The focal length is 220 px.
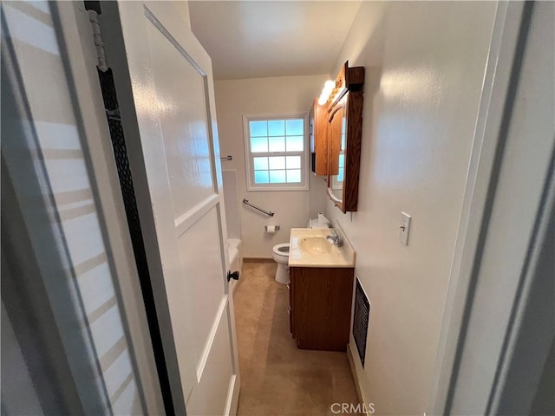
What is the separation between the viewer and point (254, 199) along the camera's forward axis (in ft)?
10.3

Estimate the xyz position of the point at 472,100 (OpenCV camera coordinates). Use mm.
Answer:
(476, -262, 542)

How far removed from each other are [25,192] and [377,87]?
1341mm

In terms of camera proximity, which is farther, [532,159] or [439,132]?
[439,132]

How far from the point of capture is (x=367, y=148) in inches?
51.6

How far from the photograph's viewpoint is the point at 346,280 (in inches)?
64.2

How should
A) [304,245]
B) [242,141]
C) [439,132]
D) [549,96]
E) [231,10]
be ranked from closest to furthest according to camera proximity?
[549,96]
[439,132]
[231,10]
[304,245]
[242,141]

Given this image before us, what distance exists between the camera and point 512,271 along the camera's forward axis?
1.14ft

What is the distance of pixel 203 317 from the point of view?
2.89ft

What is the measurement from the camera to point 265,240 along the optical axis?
10.8 ft

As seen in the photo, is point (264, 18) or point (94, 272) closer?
point (94, 272)

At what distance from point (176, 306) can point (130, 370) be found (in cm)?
15

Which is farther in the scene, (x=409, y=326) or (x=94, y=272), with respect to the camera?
(x=409, y=326)

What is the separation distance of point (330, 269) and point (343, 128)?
101 cm

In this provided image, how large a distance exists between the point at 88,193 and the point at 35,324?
227 mm

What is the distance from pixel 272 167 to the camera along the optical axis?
122 inches

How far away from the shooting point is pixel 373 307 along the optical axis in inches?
48.8

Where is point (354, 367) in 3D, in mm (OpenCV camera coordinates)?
(557, 1161, 1609)

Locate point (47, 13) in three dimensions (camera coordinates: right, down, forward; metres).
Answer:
(-0.35, -0.29, 0.33)

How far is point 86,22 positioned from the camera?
0.40 meters

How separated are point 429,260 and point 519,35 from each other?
1.97ft

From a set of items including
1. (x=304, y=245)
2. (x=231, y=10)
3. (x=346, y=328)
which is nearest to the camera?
(x=231, y=10)

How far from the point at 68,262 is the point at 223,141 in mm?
2825
